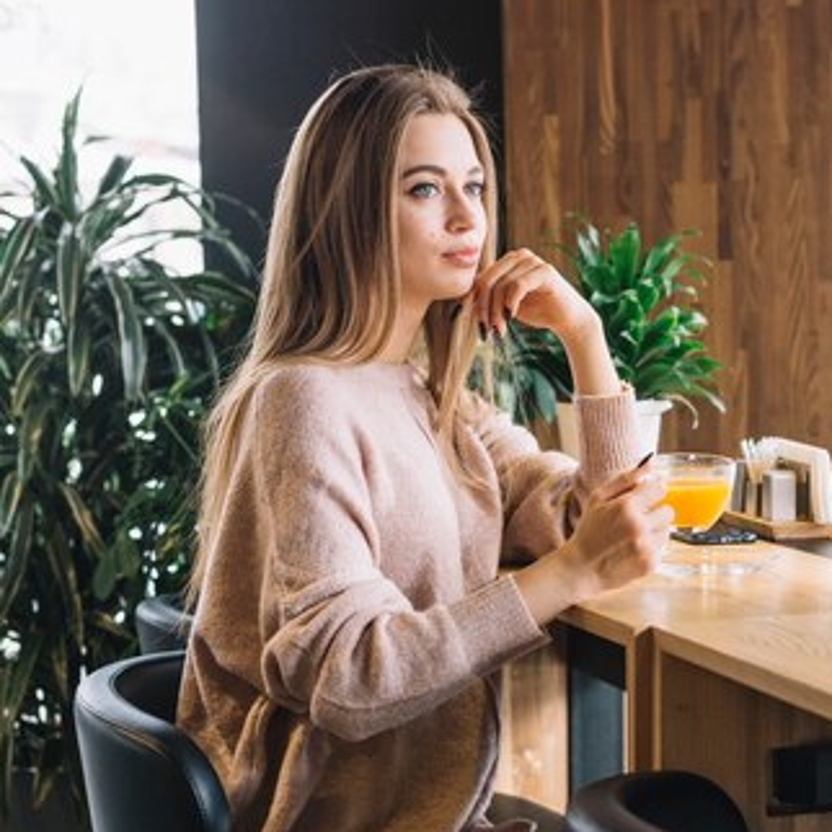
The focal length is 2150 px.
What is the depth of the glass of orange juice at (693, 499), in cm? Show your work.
Endpoints: (692, 453), (692, 544)
Actual size ≈ 11.0 cm
Apparent size = 544 - 453 = 91 px
Depth = focal length * actual size / apparent size = 2150 * 11.0 / 91 = 259.9 cm
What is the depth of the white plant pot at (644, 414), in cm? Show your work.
Endpoints: (556, 411), (672, 406)
Actual size ≈ 16.4 cm
Apparent size = sqrt((672 - 556)^2 + (411 - 406)^2) = 116 px
Depth = focal length * actual size / apparent size = 2150 * 16.4 / 116 = 304.0 cm
